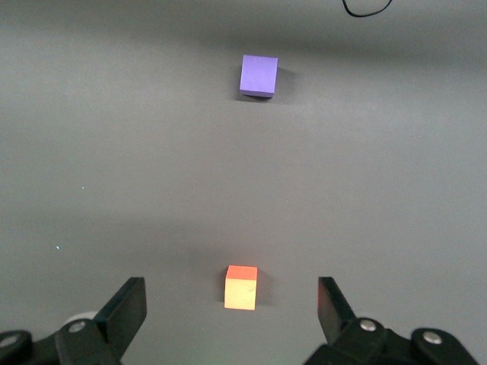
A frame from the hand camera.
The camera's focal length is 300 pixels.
Grasp planning: width of the cube located at column 240, row 280?
6 centimetres.
The purple block is how far from the camera?
1) 51 centimetres 2) 172 centimetres 3) 94 centimetres 4) 28 centimetres
1
What's the camera depth reading for the cube located at column 240, row 280?
1) 89 centimetres 2) 218 centimetres 3) 57 centimetres 4) 140 centimetres
3
Find the real distance, not the image one, between the cube located at column 240, row 280 and the purple block located at column 259, row 70.
1) 12 centimetres 2) 18 centimetres 3) 39 centimetres 4) 27 centimetres
3
